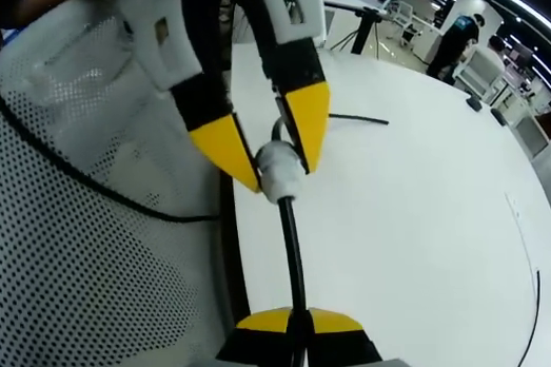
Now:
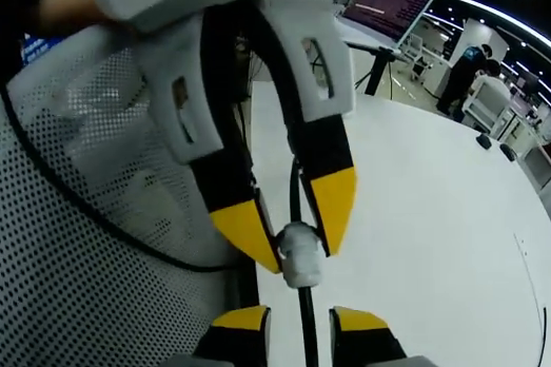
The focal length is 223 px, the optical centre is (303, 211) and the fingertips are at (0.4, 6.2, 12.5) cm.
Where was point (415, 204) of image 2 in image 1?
[402, 157]
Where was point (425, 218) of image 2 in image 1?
[412, 172]
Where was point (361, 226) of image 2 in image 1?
[344, 180]
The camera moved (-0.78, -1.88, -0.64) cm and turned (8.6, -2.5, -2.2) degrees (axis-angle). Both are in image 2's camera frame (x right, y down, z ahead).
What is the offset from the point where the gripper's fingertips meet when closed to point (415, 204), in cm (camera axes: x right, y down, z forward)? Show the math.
Same point in image 1: (402, 157)
Lens distortion: too large to triangulate
Estimated depth: about 31.8 cm
Right of the camera: about 17.6 cm
Down from the camera: about -1.2 cm
Offset = (right, down, depth) - fingertips = (17.6, -1.2, 31.8) - (0.4, 6.2, 12.5) = (17.2, -7.4, 19.3) cm
Between the fingers? no
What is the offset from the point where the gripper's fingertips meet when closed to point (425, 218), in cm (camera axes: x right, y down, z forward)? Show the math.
Same point in image 1: (412, 172)
Lens distortion: too large to triangulate
Estimated depth: about 30.4 cm
Right of the camera: about 18.6 cm
Down from the camera: about 1.1 cm
Offset = (right, down, depth) - fingertips = (18.6, 1.1, 30.4) - (0.4, 6.2, 12.5) = (18.2, -5.1, 17.9) cm
Between the fingers? no
